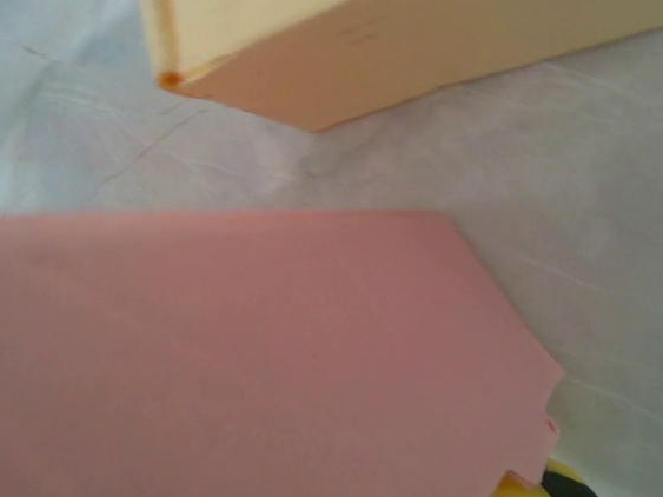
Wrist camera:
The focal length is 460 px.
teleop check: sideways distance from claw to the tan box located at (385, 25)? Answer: Right 0.4 cm
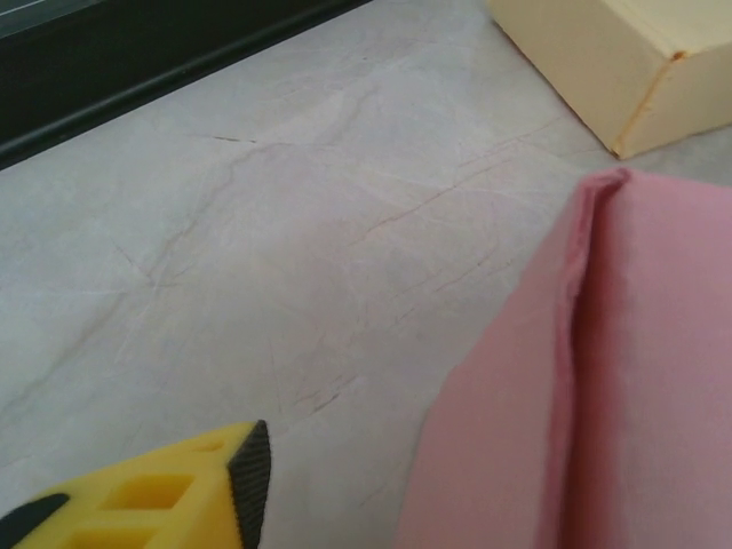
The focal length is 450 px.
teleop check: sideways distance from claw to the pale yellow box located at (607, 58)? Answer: Right 8.8 cm
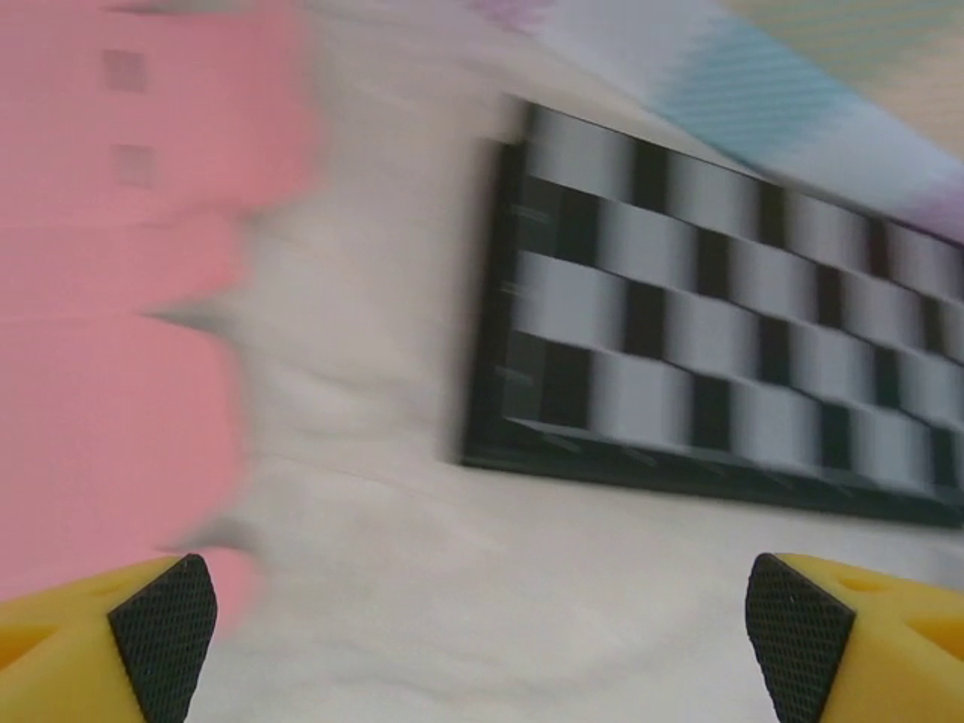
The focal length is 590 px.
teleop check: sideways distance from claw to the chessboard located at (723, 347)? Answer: Right 12.7 cm
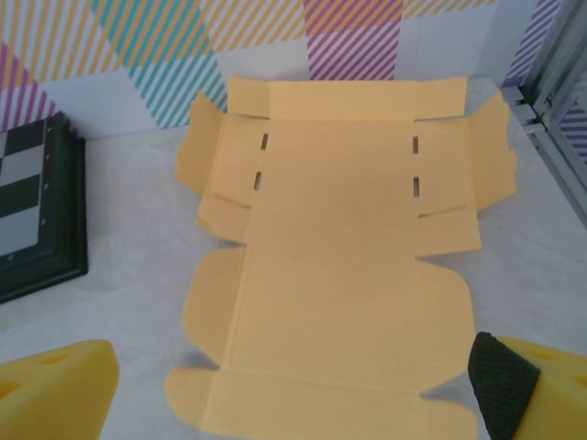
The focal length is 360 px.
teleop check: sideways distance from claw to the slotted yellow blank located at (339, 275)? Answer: Right 3.8 cm
